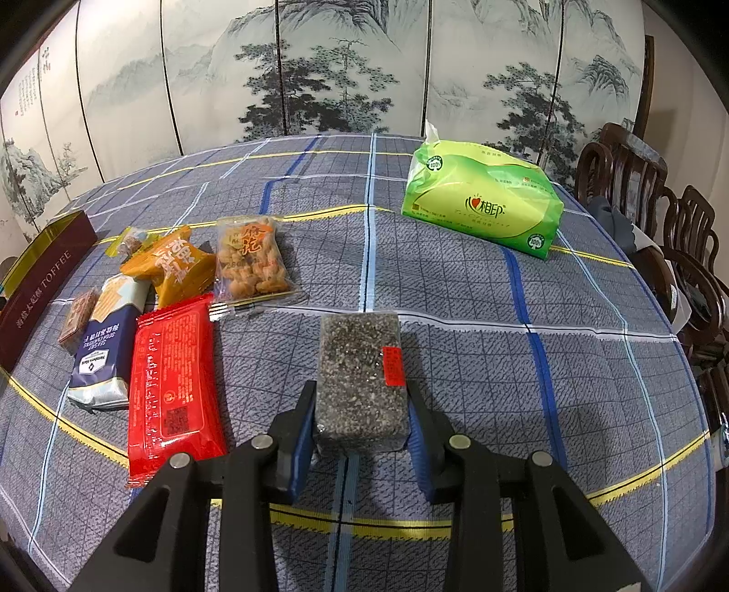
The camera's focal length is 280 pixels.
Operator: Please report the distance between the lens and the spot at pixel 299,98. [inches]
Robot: 28.3 in
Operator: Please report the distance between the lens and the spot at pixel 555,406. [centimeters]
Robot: 11.8 cm
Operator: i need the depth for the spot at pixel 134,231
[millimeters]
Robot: 201 mm
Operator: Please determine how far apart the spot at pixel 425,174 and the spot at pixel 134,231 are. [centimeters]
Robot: 27.7 cm
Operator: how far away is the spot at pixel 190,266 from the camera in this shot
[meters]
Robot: 0.160 m
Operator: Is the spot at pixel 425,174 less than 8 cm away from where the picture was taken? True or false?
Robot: false
